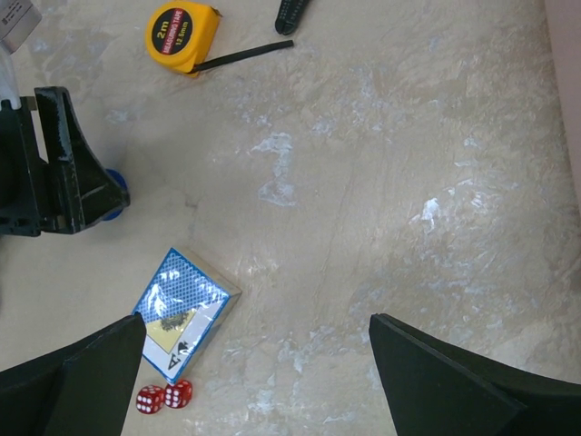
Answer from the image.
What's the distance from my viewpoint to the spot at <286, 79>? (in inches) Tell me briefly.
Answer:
The spot at <286, 79> sits about 12.4 in away.
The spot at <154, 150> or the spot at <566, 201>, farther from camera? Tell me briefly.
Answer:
My answer is the spot at <154, 150>.
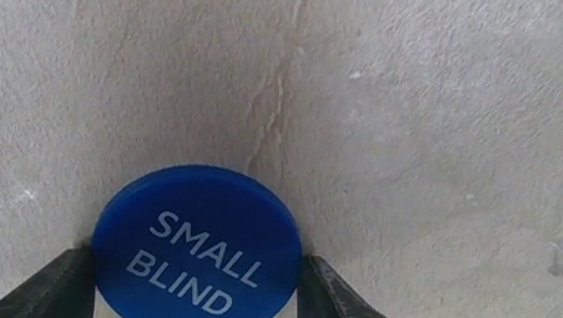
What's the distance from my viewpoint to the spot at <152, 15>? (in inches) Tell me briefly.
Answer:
The spot at <152, 15> sits about 4.7 in away.
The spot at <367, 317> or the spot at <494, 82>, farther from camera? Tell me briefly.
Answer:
My answer is the spot at <494, 82>.
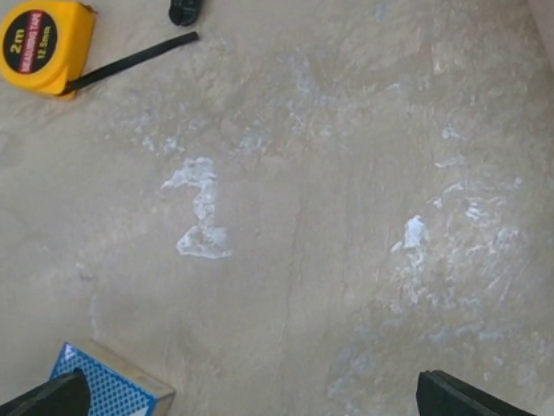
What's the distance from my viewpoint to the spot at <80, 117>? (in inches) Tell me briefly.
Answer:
The spot at <80, 117> sits about 13.9 in away.
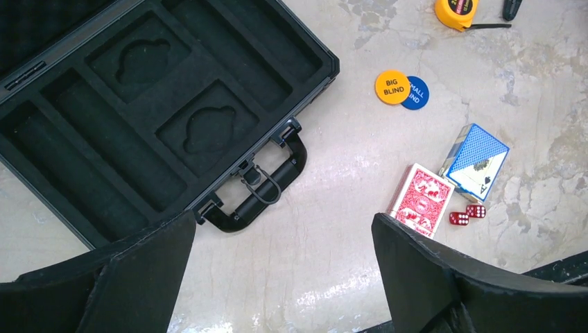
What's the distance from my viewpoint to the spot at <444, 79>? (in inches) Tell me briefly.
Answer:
The spot at <444, 79> sits about 17.2 in away.
